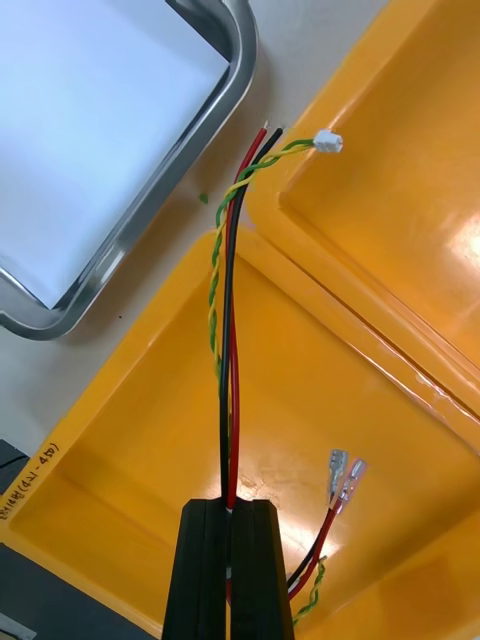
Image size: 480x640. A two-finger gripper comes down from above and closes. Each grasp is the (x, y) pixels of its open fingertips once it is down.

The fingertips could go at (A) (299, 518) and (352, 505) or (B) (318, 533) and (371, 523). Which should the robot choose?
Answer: A

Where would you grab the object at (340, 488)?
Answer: [[317, 477], [344, 553]]

